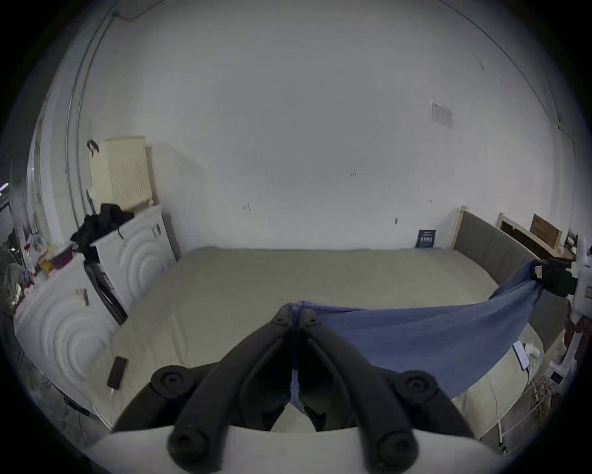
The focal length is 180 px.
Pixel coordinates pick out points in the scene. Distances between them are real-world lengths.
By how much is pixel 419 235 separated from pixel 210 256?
4.856 feet

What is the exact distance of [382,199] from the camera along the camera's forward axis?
39.75 inches

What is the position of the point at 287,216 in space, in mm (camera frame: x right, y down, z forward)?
(-53, -134, 1075)

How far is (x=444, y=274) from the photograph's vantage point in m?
0.78

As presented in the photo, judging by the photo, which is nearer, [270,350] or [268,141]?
[270,350]

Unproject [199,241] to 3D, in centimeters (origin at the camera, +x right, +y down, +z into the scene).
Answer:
(-72.2, 2.7, 117.0)

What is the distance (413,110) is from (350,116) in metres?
0.46

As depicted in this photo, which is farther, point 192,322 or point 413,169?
point 413,169

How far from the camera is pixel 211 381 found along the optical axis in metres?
0.04

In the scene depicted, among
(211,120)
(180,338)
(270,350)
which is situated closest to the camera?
(270,350)

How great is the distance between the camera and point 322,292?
0.75 metres

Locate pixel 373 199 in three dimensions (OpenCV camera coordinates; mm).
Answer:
(480, -242, 1011)

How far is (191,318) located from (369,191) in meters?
1.15

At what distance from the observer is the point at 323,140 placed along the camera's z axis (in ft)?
2.88

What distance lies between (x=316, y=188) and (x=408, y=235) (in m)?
0.75

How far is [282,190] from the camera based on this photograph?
3.309 feet

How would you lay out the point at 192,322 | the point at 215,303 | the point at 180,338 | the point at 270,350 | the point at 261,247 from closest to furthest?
the point at 270,350 → the point at 180,338 → the point at 192,322 → the point at 215,303 → the point at 261,247

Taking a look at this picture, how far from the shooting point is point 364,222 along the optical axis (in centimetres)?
107.8

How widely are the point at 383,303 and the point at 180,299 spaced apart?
0.91 metres

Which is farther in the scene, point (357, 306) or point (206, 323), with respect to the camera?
point (357, 306)

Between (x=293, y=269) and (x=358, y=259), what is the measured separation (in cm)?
39.6

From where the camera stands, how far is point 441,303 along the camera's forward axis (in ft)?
1.95

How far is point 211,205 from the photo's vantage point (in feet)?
3.46
